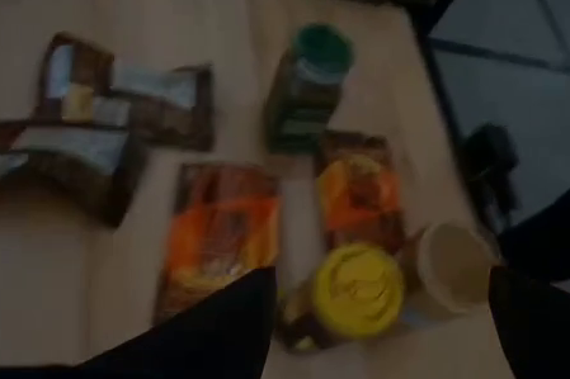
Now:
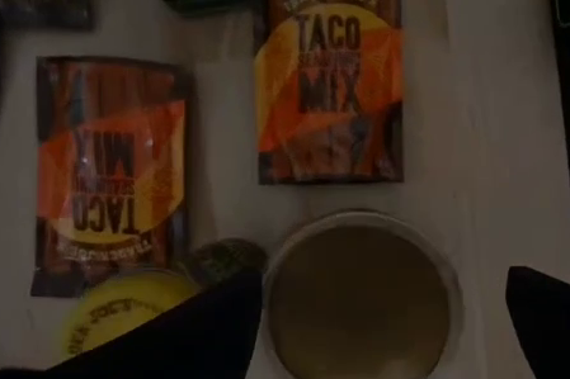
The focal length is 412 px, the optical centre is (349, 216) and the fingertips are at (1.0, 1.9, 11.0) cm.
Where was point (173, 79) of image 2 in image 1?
[271, 184]
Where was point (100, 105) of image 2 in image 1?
[227, 195]
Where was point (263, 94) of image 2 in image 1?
[326, 199]
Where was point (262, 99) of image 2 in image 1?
[325, 201]
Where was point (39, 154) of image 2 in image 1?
[174, 223]
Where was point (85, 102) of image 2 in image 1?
[216, 192]
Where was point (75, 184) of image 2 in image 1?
[201, 244]
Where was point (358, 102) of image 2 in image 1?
[381, 207]
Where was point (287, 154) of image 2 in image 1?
[347, 231]
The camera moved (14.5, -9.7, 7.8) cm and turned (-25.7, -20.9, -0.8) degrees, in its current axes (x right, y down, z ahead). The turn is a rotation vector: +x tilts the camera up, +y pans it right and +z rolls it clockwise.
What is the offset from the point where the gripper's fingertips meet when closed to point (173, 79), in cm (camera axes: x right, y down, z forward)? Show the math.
In image 1: (271, 184)
Lens distortion: small
Without the rotation = (271, 184) rotated by (25.7, 20.9, 0.8) degrees = (428, -25)
Parallax in x = 428 - 173 = 255 px
Pixels from centre = 428 - 349 = 79 px
Depth = (focal length * move right - pixels from centre * move ahead) / parallax = (412 * 14.5 - 79 * 7.8) / 255 = (5974 - 616.2) / 255 = 5357.8 / 255 = 21.0 cm
Right of the camera = (x - centre x) * depth / focal length = (173 - 349) * 21.0 / 412 = -9.0 cm
Down from the camera = (y - centre y) * depth / focal length = (79 - 216) * 21.0 / 412 = -7.0 cm
From the fingertips = (right, down, depth) - fingertips = (-9.0, -7.0, 21.0) - (1.0, 1.9, 11.0) = (-10.0, -8.9, 10.0) cm
Is that point where the fingertips would close? no
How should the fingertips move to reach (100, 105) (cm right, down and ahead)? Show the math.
In image 1: (227, 195)
Lens distortion: small
Without the rotation = (227, 195) rotated by (25.7, 20.9, 0.8) degrees = (379, -6)
Parallax in x = 379 - 100 = 279 px
Pixels from centre = 379 - 349 = 30 px
Depth = (focal length * move right - pixels from centre * move ahead) / parallax = (412 * 14.5 - 30 * 7.8) / 279 = (5974 - 234) / 279 = 5740 / 279 = 20.6 cm
Right of the camera: about -12.6 cm
Down from the camera: about -5.6 cm
From the fingertips = (right, down, depth) - fingertips = (-12.6, -5.6, 20.6) - (1.0, 1.9, 11.0) = (-13.6, -7.5, 9.6) cm
Is that point where the fingertips would close? no
